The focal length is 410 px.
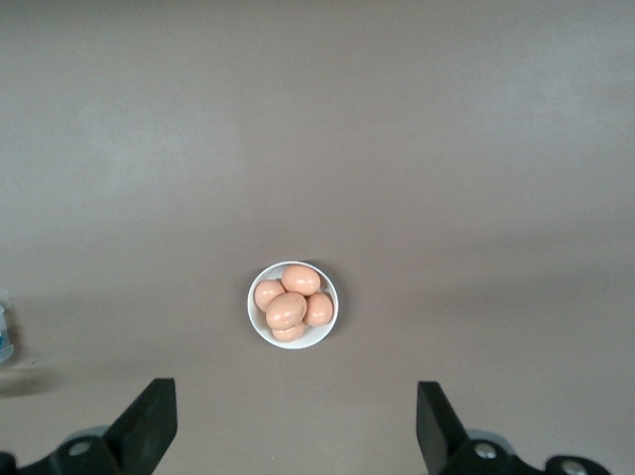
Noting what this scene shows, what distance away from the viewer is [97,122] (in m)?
0.561

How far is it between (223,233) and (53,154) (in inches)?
10.09

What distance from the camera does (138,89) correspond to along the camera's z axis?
21.73 inches

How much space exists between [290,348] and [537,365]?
36.2 centimetres

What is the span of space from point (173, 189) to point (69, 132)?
16.0 cm

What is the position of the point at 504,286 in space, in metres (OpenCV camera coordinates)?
(0.265, 0.069, 0.573)

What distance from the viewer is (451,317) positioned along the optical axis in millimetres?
584

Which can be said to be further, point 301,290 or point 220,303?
point 220,303

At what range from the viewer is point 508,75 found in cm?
53.0

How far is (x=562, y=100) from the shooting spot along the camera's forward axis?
531 millimetres

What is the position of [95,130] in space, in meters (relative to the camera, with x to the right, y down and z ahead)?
(-0.302, -0.146, 0.563)

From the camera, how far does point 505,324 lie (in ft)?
1.909

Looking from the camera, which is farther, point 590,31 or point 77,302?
point 77,302

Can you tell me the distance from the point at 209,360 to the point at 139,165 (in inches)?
11.67

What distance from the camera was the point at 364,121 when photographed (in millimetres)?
547

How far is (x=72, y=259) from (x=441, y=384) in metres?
0.566

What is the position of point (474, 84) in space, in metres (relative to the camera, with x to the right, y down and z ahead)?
(0.206, -0.201, 0.533)

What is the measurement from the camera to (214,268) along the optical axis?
0.587 m

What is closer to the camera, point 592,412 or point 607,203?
point 607,203

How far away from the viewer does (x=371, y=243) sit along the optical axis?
1.877 ft

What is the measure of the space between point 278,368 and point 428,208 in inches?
12.45
